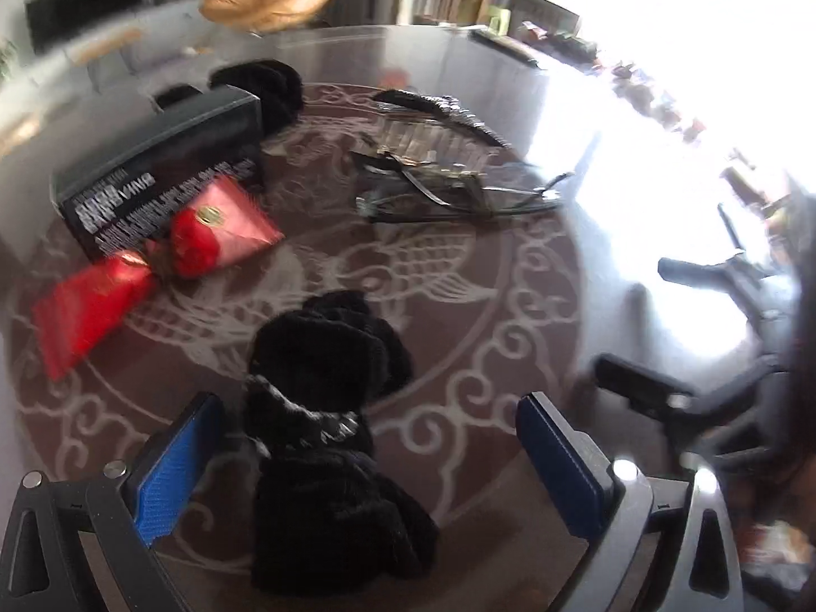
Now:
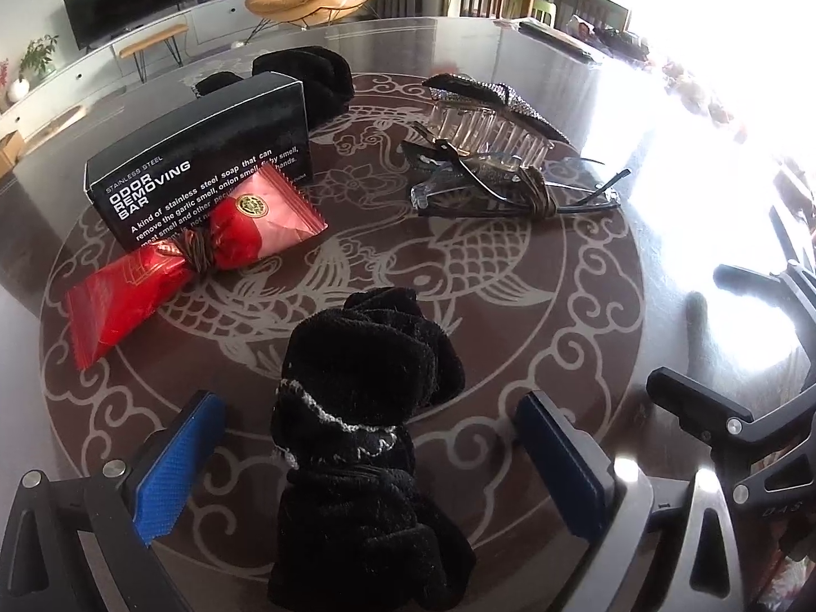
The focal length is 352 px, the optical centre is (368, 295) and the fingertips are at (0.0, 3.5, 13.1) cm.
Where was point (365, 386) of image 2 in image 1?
[325, 378]
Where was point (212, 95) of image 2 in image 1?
[171, 109]
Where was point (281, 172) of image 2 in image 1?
[236, 182]
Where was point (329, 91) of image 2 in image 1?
[281, 102]
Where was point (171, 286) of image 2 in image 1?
[137, 296]
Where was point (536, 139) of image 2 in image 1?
[478, 147]
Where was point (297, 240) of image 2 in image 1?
[253, 248]
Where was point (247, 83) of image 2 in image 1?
[206, 97]
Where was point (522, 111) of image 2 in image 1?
[464, 121]
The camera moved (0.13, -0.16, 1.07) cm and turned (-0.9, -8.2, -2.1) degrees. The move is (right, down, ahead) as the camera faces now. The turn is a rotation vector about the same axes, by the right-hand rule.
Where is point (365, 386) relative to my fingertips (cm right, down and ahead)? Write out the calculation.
Match in image 1: (325, 378)
Lens distortion: small
With the camera's turn undone = (325, 378) rotated by (0.9, 8.2, 2.1) degrees = (373, 371)
Shift in y = 371 - 386 = -15 px
Pixels from centre = 371 - 295 = 76 px
Depth = (focal length · move down - pixels from centre · move ahead) / shift = (352 · (-0.16) - 76 · 1.07) / (-15) = (-56.32 - 81.32) / (-15) = -137.64 / (-15) = 9.2 cm
Right of the camera = (x - centre x) · depth / focal length = (365 - 368) · 9.2 / 352 = -0.1 cm
Down from the camera = (y - centre y) · depth / focal length = (386 - 295) · 9.2 / 352 = 2.4 cm
From the fingertips = (right, down, depth) - fingertips = (-0.1, 2.4, 9.2) - (0.0, 3.5, 13.1) = (-0.1, -1.1, -3.9) cm
Is that point where the fingertips would close? no
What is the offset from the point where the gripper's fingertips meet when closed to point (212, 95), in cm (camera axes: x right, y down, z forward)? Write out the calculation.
Match in image 1: (171, 109)
Lens distortion: too large to triangulate
Depth by eye ≈ 13.5 cm
Right of the camera ≈ -7.4 cm
Down from the camera ≈ -9.5 cm
From the fingertips = (right, down, depth) - fingertips = (-7.4, -9.5, 13.5) - (0.0, 3.5, 13.1) = (-7.4, -13.0, 0.4) cm
Is that point where the fingertips would close? no
